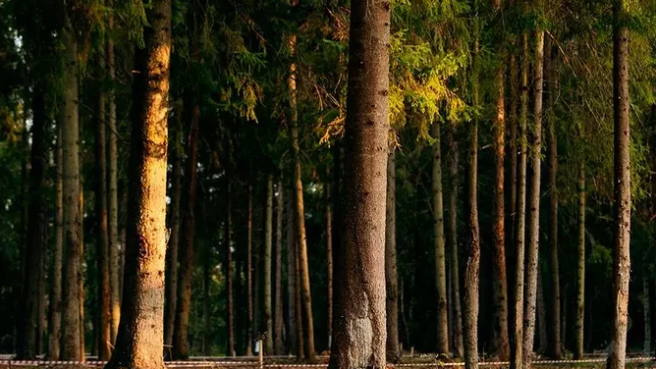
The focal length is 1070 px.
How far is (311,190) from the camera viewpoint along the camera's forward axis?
37025 mm

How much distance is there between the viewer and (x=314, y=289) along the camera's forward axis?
47.7 meters

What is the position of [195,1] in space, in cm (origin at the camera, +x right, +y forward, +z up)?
(-184, 1488, 255)

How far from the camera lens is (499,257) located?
15437 mm

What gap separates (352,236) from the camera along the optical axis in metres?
10.1

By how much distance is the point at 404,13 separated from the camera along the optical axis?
13231 millimetres

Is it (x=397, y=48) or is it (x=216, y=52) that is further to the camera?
(x=216, y=52)

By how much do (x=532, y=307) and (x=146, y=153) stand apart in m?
6.09

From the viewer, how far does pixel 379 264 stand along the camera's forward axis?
10.2 meters

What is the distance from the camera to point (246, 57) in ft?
47.0

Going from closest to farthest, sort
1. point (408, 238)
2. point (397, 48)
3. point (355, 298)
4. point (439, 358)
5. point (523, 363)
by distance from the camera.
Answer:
1. point (355, 298)
2. point (397, 48)
3. point (523, 363)
4. point (439, 358)
5. point (408, 238)

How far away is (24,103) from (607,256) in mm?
16066

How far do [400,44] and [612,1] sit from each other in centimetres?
253

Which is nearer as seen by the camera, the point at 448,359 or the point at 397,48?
the point at 397,48

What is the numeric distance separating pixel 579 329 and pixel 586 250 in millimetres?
13827

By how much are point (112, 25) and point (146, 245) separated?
16.7 feet

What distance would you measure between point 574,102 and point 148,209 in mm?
7108

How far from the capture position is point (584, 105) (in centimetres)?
1629

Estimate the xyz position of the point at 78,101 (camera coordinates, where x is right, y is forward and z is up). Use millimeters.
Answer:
(-4523, 19459, 1505)

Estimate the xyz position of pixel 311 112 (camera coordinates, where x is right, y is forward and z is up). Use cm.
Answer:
(-25, 1630, 110)

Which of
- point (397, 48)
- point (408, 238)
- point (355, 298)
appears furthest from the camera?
point (408, 238)

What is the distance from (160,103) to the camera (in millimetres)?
13446

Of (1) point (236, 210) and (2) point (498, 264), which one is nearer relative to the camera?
(2) point (498, 264)
